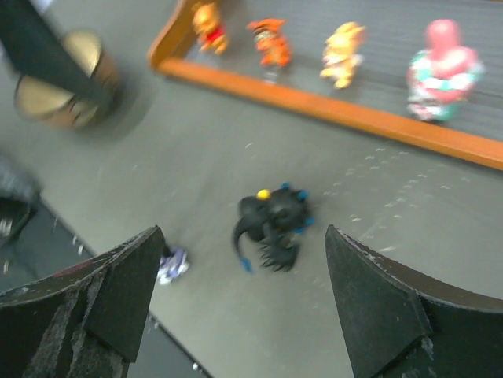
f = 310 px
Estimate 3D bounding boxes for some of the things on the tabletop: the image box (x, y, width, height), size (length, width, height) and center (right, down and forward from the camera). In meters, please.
black toy figure: [233, 183, 81, 89]; [0.068, 0.061, 0.036]; [0.021, 0.034, 0.265] m

